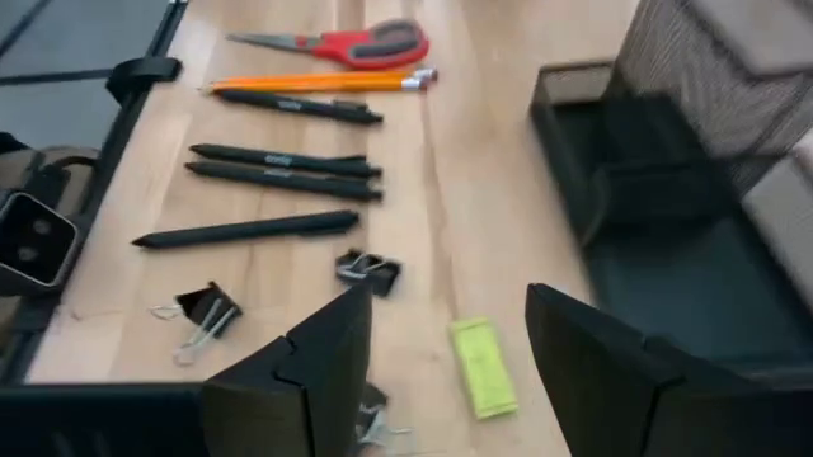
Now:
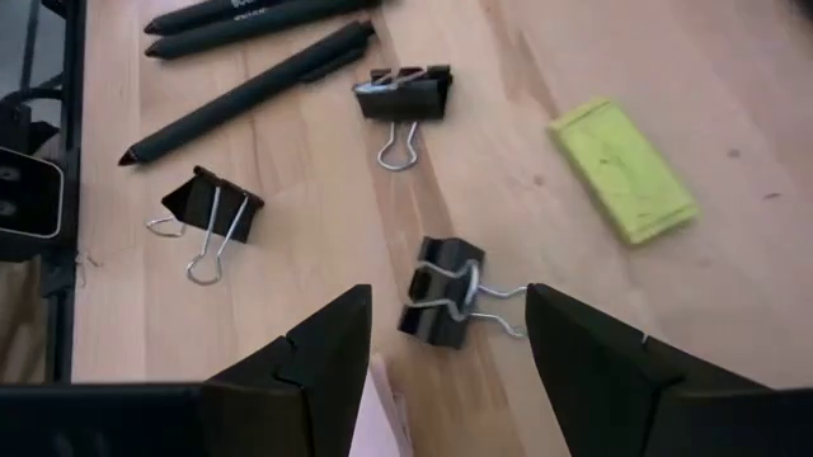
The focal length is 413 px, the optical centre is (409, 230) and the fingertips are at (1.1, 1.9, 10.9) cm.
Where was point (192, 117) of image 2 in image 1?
[205, 230]
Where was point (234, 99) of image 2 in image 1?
[242, 229]
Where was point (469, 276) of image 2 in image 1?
[376, 414]
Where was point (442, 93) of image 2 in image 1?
[391, 280]
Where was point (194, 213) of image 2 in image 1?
[198, 313]
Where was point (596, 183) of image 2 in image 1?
[466, 371]
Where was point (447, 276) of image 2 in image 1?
[362, 411]
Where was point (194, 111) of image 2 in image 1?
[209, 226]
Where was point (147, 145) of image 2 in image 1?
[161, 238]
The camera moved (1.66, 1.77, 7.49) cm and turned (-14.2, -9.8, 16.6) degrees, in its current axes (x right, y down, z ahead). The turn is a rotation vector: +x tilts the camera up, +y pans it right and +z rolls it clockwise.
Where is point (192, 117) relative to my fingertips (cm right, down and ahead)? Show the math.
Same point in image 1: (205, 230)
Lens distortion: small
With the camera's turn undone = (205, 230) rotated by (14.2, 9.8, -16.6) degrees = (278, 177)
Disparity in x = 278 - 192 = 86 px
Pixels from centre = 278 - 409 = -131 px
Depth = (focal length * move right - pixels from centre * move ahead) / disparity = (413 * 1.66 - (-131) * 7.49) / 86 = (685.58 - (-981.19)) / 86 = 1666.77 / 86 = 19.4 cm
Right of the camera = (x - centre x) * depth / focal length = (192 - 409) * 19.4 / 413 = -10.2 cm
Down from the camera = (y - centre y) * depth / focal length = (117 - 230) * 19.4 / 413 = -5.3 cm
From the fingertips = (right, down, depth) - fingertips = (-10.2, -5.3, 19.4) - (1.1, 1.9, 10.9) = (-11.3, -7.2, 8.5) cm
Is that point where the fingertips would close? no
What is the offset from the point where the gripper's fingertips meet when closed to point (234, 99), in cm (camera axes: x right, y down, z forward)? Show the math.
Same point in image 1: (242, 229)
Lens distortion: small
With the camera's turn undone = (242, 229) rotated by (14.2, 9.8, -16.6) degrees = (309, 165)
Disparity in x = 309 - 234 = 75 px
Pixels from centre = 309 - 409 = -100 px
Depth = (focal length * move right - pixels from centre * move ahead) / disparity = (413 * 1.66 - (-100) * 7.49) / 75 = (685.58 - (-749)) / 75 = 1434.58 / 75 = 19.1 cm
Right of the camera = (x - centre x) * depth / focal length = (234 - 409) * 19.1 / 413 = -8.1 cm
Down from the camera = (y - centre y) * depth / focal length = (99 - 230) * 19.1 / 413 = -6.1 cm
From the fingertips = (right, down, depth) - fingertips = (-8.1, -6.1, 19.1) - (1.1, 1.9, 10.9) = (-9.2, -8.0, 8.2) cm
Is that point where the fingertips would close? no
